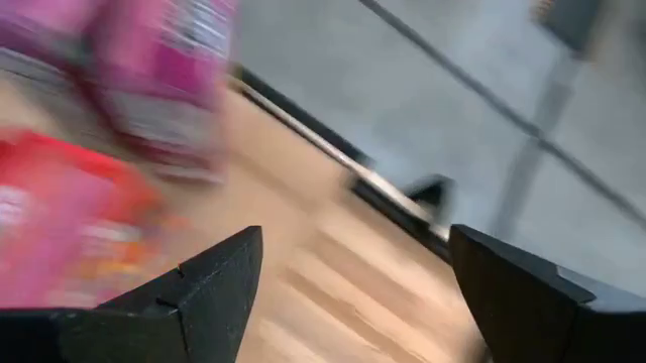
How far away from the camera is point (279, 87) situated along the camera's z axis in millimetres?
1400

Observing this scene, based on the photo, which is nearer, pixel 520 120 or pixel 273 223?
pixel 273 223

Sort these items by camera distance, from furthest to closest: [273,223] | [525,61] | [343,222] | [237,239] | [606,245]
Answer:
1. [525,61]
2. [606,245]
3. [343,222]
4. [273,223]
5. [237,239]

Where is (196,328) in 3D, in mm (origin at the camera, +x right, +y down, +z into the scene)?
(-25, 29, 63)

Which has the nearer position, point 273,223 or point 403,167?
point 273,223

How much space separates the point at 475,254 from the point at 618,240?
213.0 centimetres

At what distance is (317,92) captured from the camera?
144.5 cm

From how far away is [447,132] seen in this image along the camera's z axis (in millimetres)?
1563

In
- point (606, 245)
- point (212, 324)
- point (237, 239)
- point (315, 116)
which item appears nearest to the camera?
point (212, 324)

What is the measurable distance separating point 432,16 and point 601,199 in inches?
51.99

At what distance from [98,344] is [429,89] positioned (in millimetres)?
1733

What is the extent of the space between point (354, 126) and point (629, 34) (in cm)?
223.2

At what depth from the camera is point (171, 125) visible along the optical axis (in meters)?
0.184

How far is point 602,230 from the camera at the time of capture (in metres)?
1.632

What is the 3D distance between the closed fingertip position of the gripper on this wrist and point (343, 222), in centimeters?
30.9

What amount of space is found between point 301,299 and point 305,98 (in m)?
1.156

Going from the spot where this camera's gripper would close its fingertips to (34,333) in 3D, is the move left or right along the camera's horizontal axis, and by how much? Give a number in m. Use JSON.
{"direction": "left", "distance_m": 0.042}

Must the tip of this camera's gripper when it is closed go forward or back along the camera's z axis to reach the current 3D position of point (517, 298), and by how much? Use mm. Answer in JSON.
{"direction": "back", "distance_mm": 36}

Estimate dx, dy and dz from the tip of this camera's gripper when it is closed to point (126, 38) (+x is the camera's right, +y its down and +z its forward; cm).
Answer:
(-10.4, -8.6, 4.2)

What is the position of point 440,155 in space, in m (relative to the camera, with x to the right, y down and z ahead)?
(0.526, -0.121, 1.509)

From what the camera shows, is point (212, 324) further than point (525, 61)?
No

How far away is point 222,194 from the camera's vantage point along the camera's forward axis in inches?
9.59

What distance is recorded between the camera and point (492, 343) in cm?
8.5

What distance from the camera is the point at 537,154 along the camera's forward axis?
5.487 ft

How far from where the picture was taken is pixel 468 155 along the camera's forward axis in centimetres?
155.3

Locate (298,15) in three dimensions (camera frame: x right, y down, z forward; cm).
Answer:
(-13.5, -79.1, 154.6)

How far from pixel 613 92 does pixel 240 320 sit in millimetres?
2675
